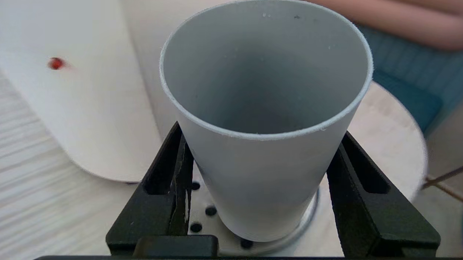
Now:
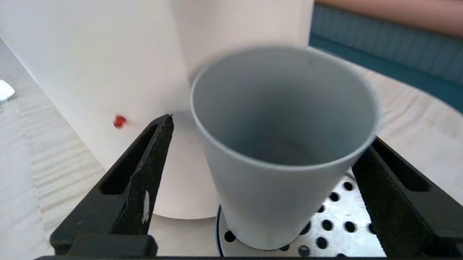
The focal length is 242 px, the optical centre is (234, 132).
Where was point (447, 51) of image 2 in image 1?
[394, 49]
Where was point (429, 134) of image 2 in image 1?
[366, 112]
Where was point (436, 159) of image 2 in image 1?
[369, 132]
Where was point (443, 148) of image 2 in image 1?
[376, 123]
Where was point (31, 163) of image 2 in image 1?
out of view
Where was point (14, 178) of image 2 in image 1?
out of view
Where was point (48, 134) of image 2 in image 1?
out of view
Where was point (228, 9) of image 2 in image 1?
out of view
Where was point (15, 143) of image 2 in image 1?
out of view
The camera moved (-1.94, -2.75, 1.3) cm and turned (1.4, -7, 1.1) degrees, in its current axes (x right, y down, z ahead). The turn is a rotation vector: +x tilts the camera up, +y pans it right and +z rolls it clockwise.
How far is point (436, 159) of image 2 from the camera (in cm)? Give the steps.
Match in image 1: (369, 132)
Lens distortion: small
With the camera's turn undone = (369, 132) rotated by (-1.4, 7, -1.1) degrees = (411, 135)
Shift in x = 411 - 436 = -25 px
Pixels from centre = 411 - 234 = 177 px
Depth = (focal length * move right - pixels from centre * move ahead) / shift = (242 * (-1.94) - 177 * 1.3) / (-25) = (-469.48 - 230.1) / (-25) = -699.58 / (-25) = 28.0 cm
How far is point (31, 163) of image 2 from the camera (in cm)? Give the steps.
Match in image 1: out of view, so can't triangulate
Depth: about 32.3 cm
